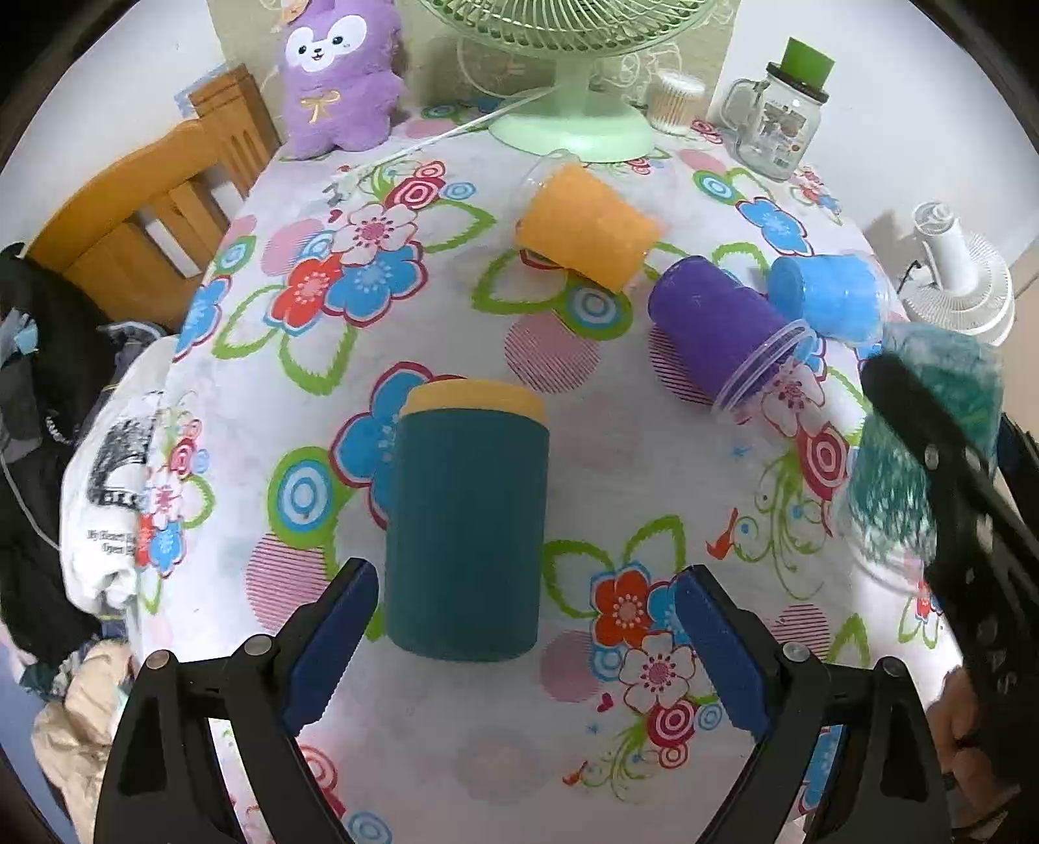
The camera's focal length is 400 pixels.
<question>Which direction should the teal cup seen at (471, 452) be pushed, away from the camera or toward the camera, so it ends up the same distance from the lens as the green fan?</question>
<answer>away from the camera</answer>
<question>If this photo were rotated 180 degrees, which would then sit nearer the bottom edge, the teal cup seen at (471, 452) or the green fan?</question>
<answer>the green fan</answer>
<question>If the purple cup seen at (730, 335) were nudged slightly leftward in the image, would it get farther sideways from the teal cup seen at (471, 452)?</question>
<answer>no</answer>
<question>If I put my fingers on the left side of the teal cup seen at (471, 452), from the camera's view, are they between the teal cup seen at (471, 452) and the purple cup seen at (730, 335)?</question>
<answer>no</answer>
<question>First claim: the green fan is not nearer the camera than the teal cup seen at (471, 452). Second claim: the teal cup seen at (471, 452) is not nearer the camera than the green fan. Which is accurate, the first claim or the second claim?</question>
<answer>the first claim</answer>
